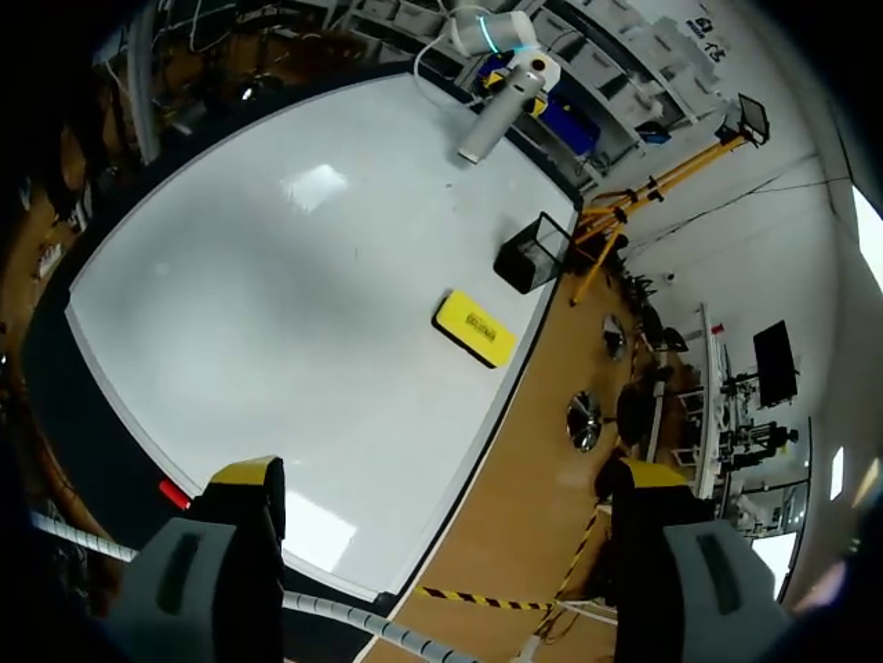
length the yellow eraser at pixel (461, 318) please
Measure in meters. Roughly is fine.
That's around 0.11 meters.

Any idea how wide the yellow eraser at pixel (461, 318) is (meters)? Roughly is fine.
0.06 meters or so.

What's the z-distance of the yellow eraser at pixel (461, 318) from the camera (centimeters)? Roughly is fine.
Roughly 36 centimeters.

